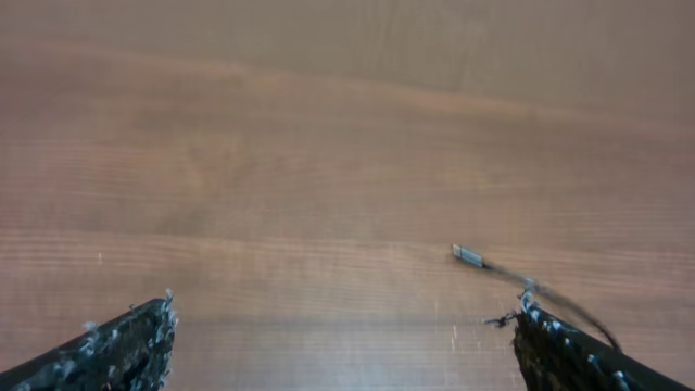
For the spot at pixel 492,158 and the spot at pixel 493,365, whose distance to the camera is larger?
spot at pixel 492,158
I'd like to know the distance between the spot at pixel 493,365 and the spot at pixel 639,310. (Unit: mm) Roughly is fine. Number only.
171
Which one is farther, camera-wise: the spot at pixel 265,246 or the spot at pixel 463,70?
spot at pixel 463,70
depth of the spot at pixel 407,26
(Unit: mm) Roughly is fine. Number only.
561
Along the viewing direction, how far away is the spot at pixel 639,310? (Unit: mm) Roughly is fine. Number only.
314
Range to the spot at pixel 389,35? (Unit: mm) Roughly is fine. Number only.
567
